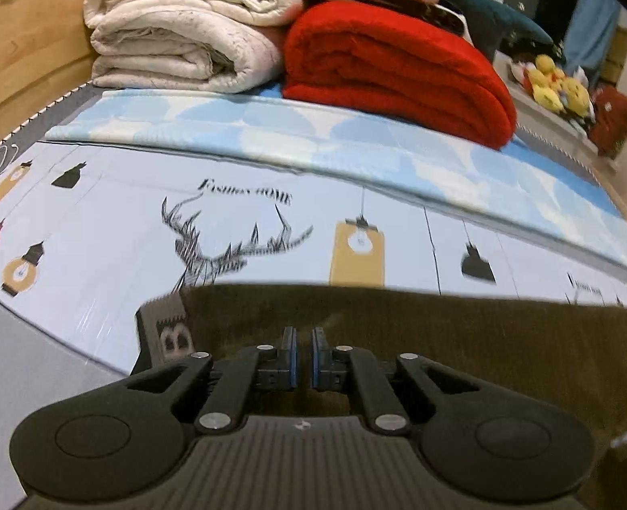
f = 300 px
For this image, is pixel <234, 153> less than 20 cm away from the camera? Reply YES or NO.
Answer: NO
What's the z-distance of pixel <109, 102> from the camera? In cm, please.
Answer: I'd say 51.4 cm.
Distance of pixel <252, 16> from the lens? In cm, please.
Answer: Maybe 48.5 cm.
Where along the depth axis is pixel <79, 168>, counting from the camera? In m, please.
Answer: Somewhere near 0.355 m.
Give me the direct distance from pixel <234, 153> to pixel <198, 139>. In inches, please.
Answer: Around 2.9 in, point to point.
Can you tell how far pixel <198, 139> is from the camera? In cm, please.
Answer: About 42.8 cm from the camera.
